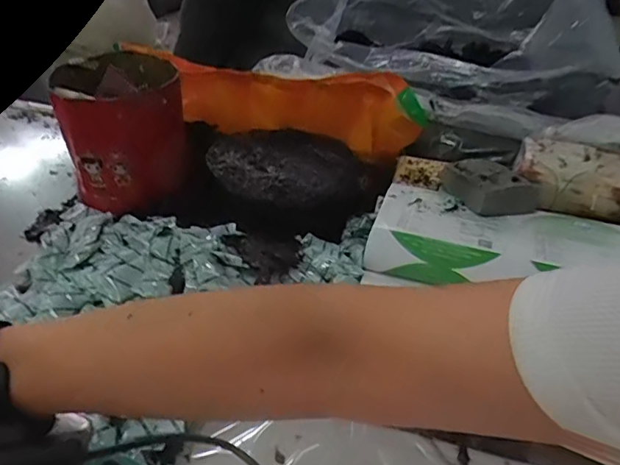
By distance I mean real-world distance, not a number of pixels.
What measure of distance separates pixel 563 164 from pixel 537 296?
1.989 ft

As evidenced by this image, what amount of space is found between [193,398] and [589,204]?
0.617m

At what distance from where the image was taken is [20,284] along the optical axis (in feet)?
1.948

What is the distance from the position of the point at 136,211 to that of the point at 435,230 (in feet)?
1.255

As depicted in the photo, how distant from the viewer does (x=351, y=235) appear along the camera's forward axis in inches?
27.04

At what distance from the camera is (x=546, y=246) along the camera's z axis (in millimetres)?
619

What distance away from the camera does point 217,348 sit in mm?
252

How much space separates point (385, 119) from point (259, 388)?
66.8 cm

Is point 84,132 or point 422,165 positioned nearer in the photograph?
point 84,132

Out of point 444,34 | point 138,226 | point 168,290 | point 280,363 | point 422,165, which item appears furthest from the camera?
point 444,34

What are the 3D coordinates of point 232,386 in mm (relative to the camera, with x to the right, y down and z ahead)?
(-37, 75, 254)

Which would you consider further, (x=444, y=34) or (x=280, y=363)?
(x=444, y=34)

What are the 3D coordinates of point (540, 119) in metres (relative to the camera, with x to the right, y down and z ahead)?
(0.379, -0.186, 0.862)

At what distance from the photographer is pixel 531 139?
76.0cm

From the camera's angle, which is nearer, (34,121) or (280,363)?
(280,363)

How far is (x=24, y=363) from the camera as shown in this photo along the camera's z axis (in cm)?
25.5

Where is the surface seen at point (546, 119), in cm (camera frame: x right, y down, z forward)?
(38.9, -18.5, 86.0)

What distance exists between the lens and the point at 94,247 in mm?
617

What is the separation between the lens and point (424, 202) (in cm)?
68.8

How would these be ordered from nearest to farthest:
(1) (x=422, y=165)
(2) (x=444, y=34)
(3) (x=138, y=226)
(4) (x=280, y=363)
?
1. (4) (x=280, y=363)
2. (3) (x=138, y=226)
3. (1) (x=422, y=165)
4. (2) (x=444, y=34)

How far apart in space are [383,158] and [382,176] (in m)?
0.062

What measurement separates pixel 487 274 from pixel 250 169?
1.068 feet

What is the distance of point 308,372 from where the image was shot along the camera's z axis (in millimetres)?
245
